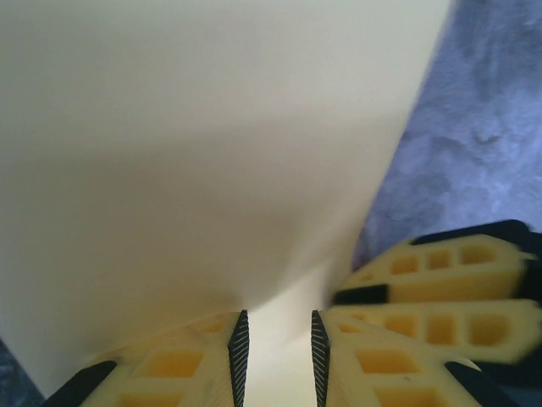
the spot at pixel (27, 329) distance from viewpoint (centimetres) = 7
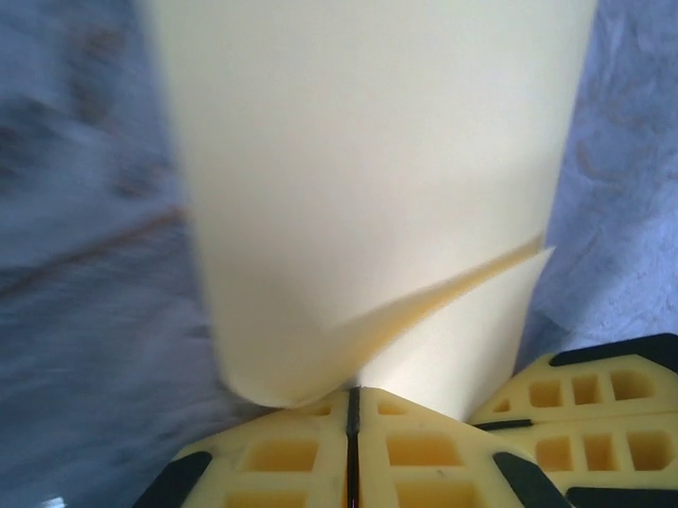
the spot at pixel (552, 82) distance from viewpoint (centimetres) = 10
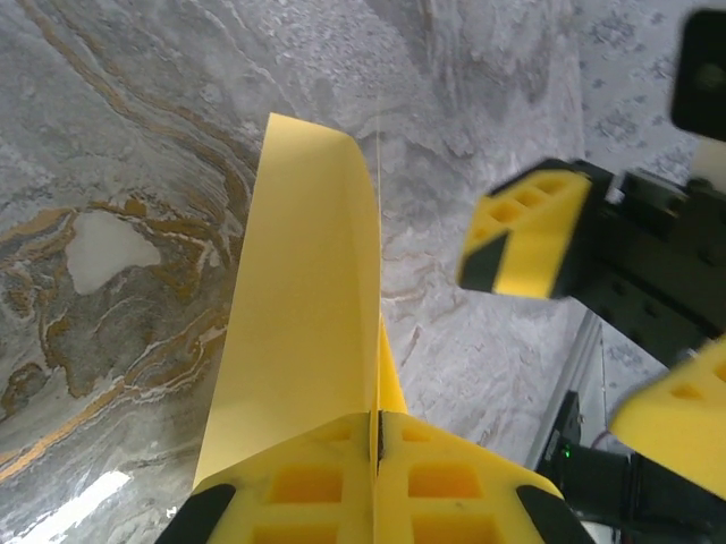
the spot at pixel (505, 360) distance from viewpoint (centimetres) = 33
